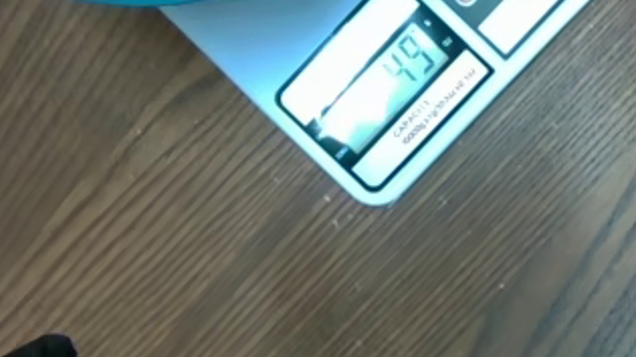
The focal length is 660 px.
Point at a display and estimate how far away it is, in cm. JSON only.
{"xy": [410, 61], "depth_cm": 25.4}
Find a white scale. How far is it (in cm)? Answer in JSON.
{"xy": [374, 47], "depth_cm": 25.4}
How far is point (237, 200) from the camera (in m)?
0.28
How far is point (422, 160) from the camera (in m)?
0.26
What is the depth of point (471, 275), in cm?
26.8
